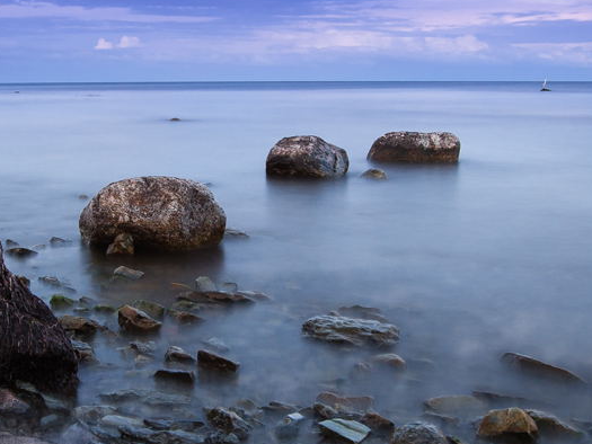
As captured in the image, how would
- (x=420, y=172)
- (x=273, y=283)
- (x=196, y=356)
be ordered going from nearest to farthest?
(x=196, y=356)
(x=273, y=283)
(x=420, y=172)

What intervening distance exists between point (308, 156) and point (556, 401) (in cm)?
954

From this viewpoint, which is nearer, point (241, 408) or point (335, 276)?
point (241, 408)

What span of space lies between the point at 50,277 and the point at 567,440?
16.0ft

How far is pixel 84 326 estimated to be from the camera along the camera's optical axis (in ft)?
17.3

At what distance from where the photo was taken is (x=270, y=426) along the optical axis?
403 cm

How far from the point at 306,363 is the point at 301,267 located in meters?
2.71

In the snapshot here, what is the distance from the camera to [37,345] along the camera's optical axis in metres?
4.34

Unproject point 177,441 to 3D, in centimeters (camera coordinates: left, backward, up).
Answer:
(66, -375, -122)

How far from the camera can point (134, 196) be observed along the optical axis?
7.89m

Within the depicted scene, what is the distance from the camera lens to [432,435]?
3919mm

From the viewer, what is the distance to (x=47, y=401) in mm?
4136

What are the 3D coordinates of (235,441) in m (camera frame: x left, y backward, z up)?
(0.35, -3.82, -1.23)

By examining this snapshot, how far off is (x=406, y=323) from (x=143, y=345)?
229 centimetres

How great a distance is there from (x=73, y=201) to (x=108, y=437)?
26.8ft

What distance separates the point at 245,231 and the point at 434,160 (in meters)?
8.45

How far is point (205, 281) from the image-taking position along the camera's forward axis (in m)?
6.73

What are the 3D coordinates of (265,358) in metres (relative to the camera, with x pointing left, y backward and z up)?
(0.23, -5.03, -1.01)

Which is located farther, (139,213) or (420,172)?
(420,172)

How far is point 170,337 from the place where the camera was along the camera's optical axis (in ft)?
17.5

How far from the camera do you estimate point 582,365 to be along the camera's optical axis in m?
5.28

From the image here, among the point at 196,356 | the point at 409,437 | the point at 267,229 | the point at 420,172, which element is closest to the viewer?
the point at 409,437

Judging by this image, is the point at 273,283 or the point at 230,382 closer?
the point at 230,382
